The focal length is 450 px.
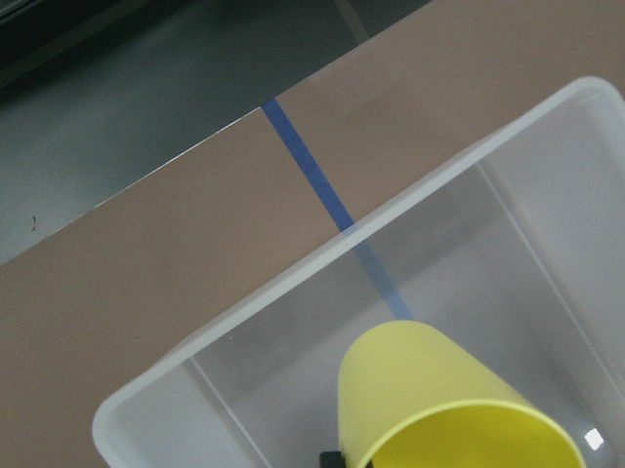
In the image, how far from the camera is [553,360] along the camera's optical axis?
0.951ft

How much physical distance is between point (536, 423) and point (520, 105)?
20.2cm

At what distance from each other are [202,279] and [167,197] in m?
0.051

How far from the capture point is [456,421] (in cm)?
19.2

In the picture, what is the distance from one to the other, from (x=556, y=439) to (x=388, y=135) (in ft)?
0.601

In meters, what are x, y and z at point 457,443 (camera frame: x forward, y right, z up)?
(0.192, 0.061, -0.087)

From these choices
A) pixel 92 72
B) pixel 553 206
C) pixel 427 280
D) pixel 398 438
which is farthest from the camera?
pixel 92 72

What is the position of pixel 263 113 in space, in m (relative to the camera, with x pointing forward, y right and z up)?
(0.267, -0.029, 0.072)

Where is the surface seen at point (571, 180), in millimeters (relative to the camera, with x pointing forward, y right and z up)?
(227, 130, 28)

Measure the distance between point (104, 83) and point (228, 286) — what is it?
3.027 ft

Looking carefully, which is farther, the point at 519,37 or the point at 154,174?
the point at 519,37

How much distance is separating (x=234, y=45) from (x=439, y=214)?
0.902 metres

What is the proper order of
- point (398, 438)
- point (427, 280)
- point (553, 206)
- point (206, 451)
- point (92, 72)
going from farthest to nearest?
1. point (92, 72)
2. point (427, 280)
3. point (553, 206)
4. point (206, 451)
5. point (398, 438)

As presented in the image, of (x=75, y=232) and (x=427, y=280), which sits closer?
(x=75, y=232)

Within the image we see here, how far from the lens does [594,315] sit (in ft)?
0.930

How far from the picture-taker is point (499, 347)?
286 millimetres

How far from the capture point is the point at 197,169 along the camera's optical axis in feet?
0.861

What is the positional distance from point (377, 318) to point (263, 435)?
0.097 m

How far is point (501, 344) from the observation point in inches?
11.26

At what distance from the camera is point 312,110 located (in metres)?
0.270

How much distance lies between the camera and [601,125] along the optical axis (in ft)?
0.628

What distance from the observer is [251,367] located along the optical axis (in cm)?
26.8

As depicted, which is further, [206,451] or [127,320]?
[127,320]
